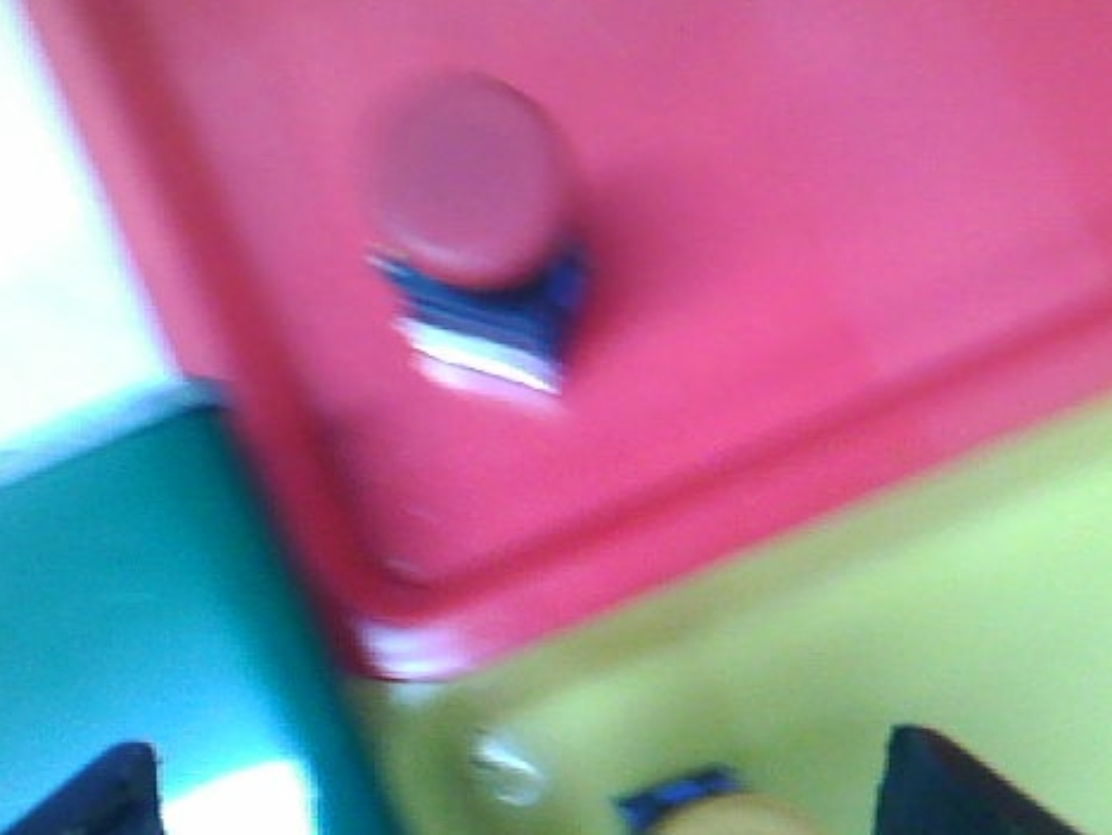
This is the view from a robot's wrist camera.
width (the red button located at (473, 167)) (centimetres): 3.6
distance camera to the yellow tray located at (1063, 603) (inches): 10.7
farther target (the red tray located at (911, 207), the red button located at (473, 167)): red tray
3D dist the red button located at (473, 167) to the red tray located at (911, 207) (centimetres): 13.0
